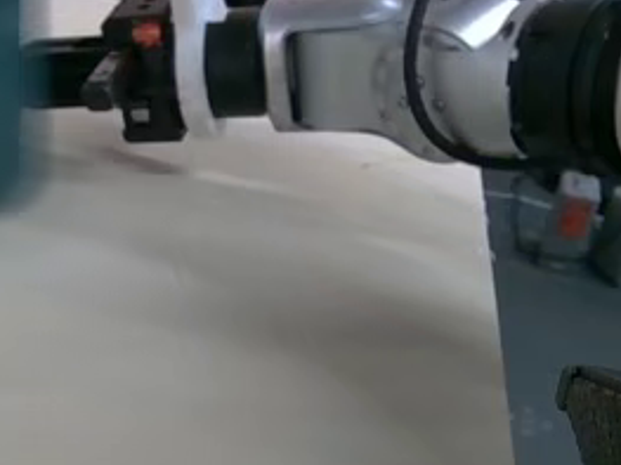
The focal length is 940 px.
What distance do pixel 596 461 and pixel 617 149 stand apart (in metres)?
0.276

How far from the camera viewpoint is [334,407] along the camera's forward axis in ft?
1.054

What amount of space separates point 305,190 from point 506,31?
128 mm

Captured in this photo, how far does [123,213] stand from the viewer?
1.347 ft

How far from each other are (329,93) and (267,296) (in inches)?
3.93

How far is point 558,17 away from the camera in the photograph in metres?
0.369

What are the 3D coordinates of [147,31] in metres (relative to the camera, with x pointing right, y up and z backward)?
(-0.073, 0.089, -0.422)

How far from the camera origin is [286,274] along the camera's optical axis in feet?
1.275

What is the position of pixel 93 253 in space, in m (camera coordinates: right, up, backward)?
(-0.090, -0.009, -0.379)

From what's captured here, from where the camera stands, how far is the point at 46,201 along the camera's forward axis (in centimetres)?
40.9

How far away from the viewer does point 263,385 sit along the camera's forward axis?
12.76 inches

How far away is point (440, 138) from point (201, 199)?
4.47 inches

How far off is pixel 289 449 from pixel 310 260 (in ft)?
0.391

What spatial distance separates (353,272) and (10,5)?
0.579ft

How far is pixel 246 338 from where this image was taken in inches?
13.60

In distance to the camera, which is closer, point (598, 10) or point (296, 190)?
point (598, 10)

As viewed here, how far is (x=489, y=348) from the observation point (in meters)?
0.369

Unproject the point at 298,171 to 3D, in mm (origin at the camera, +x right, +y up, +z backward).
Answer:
(-7, 30, -481)

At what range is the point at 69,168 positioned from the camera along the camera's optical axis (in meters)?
0.440
